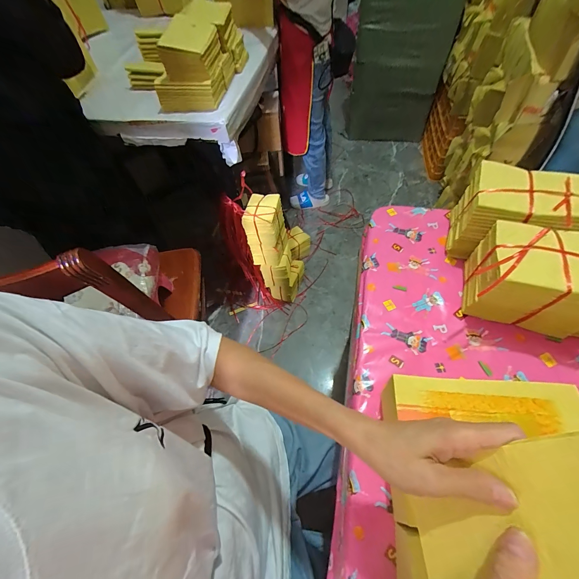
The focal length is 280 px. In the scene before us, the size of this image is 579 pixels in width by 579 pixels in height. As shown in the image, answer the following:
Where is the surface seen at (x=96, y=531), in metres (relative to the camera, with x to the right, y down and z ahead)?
(-0.119, 0.150, 0.174)

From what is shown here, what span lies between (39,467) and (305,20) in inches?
54.68

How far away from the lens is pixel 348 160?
1.878 metres

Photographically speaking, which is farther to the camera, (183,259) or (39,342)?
(183,259)

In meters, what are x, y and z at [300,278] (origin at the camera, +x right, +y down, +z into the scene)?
(0.057, -0.053, 1.414)

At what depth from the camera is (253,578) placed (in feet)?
1.305

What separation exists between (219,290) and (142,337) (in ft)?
3.940

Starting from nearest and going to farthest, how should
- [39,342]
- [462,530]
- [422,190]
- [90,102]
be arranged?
[39,342]
[462,530]
[90,102]
[422,190]

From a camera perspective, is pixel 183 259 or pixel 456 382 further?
pixel 183 259

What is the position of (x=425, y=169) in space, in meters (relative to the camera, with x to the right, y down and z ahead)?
(0.870, -0.767, 1.800)

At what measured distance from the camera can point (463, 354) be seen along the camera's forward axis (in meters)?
0.473

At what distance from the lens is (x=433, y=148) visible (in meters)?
1.670

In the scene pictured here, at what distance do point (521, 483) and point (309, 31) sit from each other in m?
1.389

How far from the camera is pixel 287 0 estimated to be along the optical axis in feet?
3.007

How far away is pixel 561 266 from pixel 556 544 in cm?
36.4

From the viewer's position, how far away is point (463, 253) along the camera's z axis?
55.1 cm

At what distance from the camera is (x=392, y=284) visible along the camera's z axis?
21.72 inches

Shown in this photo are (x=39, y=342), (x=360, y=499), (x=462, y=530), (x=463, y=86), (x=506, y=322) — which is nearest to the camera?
(x=39, y=342)

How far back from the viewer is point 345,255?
149.2cm

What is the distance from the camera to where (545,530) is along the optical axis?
186 mm

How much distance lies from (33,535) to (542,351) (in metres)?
0.638

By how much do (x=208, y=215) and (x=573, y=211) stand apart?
1514 mm

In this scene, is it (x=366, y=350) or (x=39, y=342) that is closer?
(x=39, y=342)
